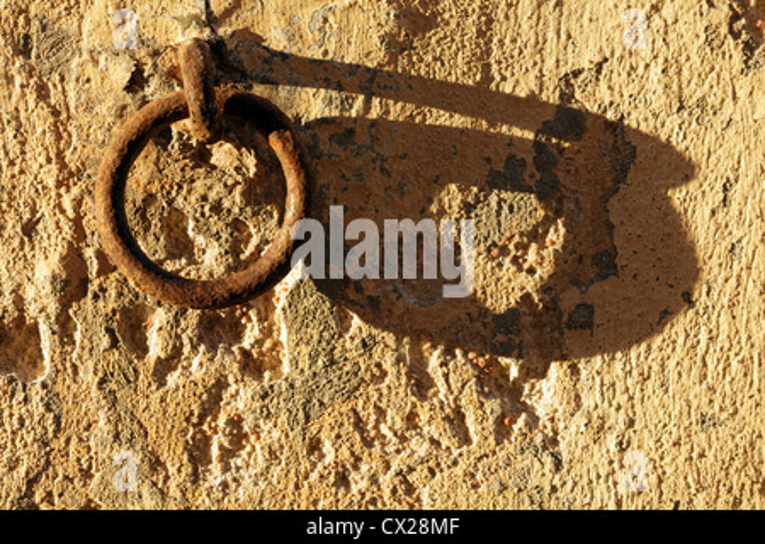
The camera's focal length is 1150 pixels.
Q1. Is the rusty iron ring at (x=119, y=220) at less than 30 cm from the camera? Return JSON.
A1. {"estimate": false}

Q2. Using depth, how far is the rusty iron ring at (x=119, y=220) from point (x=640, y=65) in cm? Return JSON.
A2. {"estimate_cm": 30.3}

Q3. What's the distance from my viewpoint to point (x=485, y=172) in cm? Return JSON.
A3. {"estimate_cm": 66.1}

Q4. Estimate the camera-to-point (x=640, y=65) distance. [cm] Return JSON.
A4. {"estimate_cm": 65.3}

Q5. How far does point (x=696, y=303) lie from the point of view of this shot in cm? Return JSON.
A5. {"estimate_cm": 65.0}

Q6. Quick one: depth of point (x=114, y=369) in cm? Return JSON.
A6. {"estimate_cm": 67.3}

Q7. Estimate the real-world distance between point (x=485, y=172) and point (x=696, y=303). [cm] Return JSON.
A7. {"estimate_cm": 14.1}

